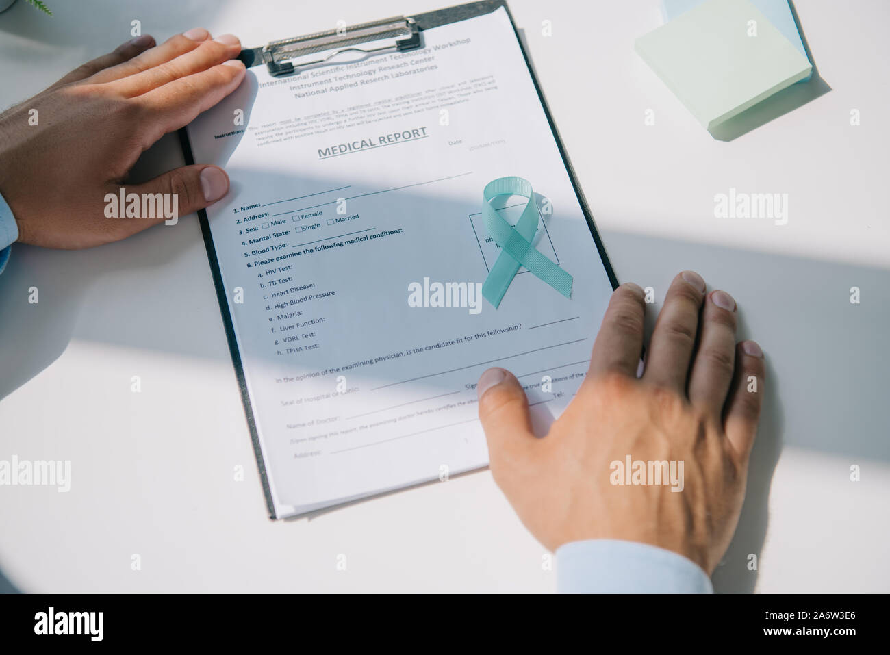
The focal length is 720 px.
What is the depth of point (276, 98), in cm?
45.2
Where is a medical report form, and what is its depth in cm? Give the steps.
Position in the image: (380, 239)
Edges: (362, 495), (426, 29)
Span in pixels = sqrt((426 - 362)**2 + (495 - 29)**2) = 470 px
Real span ~ 27.0 cm
Depth = focal length * real span / span in pixels = 720 * 27.0 / 470 = 41.4 cm
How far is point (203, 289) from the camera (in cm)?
41.3
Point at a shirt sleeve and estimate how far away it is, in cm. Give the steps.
Position in the image: (626, 569)
Edges: (556, 564), (709, 578)
Span in pixels = sqrt((709 - 556)**2 + (578 - 564)**2) = 154 px
Real span ~ 7.2 cm
Depth = focal length * real span / span in pixels = 720 * 7.2 / 154 = 33.7 cm
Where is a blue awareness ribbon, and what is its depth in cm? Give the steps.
Position in the image: (517, 242)
Edges: (500, 177), (565, 296)
Span in pixels = sqrt((565 - 500)**2 + (296 - 177)**2) = 136 px
Real span ~ 7.8 cm
Depth = focal length * real span / span in pixels = 720 * 7.8 / 136 = 41.3 cm
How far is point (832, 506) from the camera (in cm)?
36.8
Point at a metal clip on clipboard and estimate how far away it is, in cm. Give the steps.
Position in the image: (334, 44)
Edges: (243, 61), (419, 30)
Span in pixels = sqrt((419 - 243)**2 + (61 - 30)**2) = 179 px
Real span ~ 11.5 cm
Depth = focal length * real span / span in pixels = 720 * 11.5 / 179 = 46.3 cm
